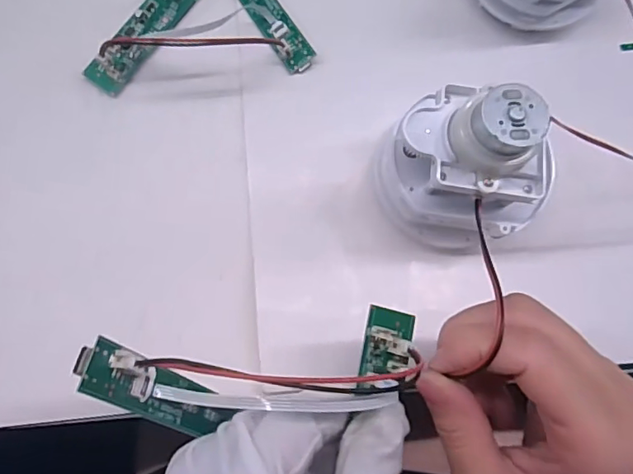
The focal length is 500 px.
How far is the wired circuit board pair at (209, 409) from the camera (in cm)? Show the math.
Edges: (76, 389), (417, 352)
True size: about 12.7 cm
Size in the image = sqrt((417 - 76)^2 + (389 - 352)^2) = 343 px
Depth = focal length * true size / size in the image = 500 * 12.7 / 343 = 18.5 cm
